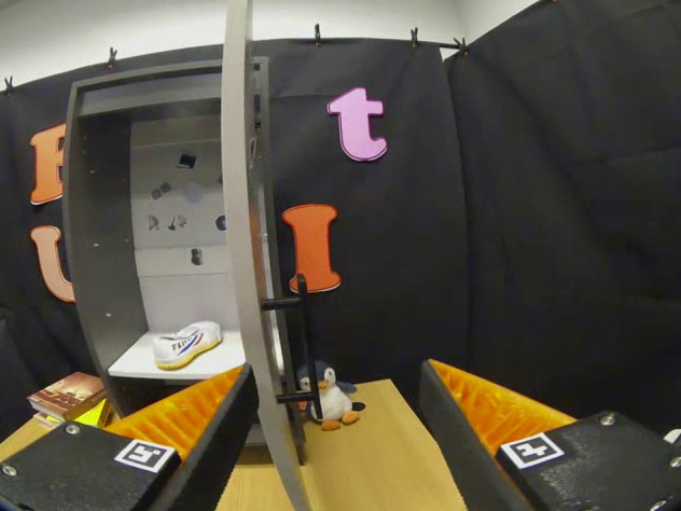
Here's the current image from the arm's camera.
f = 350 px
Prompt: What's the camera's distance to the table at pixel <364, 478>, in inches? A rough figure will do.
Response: 23 in

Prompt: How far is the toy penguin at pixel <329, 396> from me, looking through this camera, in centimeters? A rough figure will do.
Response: 80 cm

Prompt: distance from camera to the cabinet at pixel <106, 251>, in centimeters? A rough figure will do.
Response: 61 cm

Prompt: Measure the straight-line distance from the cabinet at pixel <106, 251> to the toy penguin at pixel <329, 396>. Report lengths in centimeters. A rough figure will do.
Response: 62 cm

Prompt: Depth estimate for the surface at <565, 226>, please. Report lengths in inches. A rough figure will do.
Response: 31 in

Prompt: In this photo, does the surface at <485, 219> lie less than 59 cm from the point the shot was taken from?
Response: no

